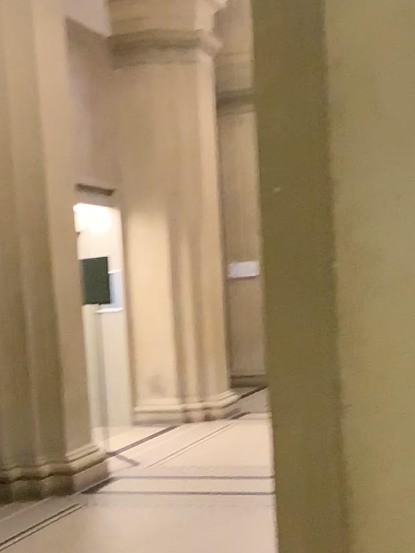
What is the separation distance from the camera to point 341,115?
201cm

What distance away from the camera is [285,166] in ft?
7.34

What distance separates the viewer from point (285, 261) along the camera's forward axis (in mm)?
2229

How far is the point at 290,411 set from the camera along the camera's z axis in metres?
2.20

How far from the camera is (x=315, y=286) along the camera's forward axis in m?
2.19

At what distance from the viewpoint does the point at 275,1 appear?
89.3 inches

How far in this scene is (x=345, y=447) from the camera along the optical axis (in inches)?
80.8
